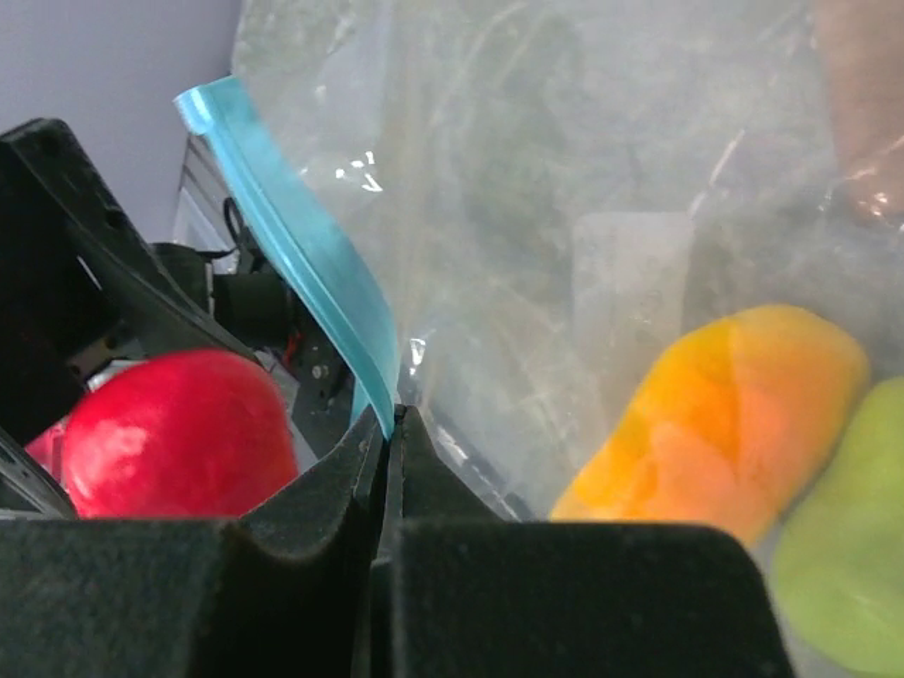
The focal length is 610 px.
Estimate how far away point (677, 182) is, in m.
0.27
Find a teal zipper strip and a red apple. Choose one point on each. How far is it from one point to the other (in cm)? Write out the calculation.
Teal zipper strip: at (328, 286), depth ≈ 12.6 cm
Red apple: at (178, 438), depth ≈ 16.9 cm
Gap across the image ≈ 6.1 cm
Depth gap = 16.9 - 12.6 = 4.3 cm
Distance = √(gap across the image² + depth gap²) = √(6.1² + 4.3²) = 7.5 cm
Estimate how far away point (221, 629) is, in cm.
3.4
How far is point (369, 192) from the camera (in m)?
0.45
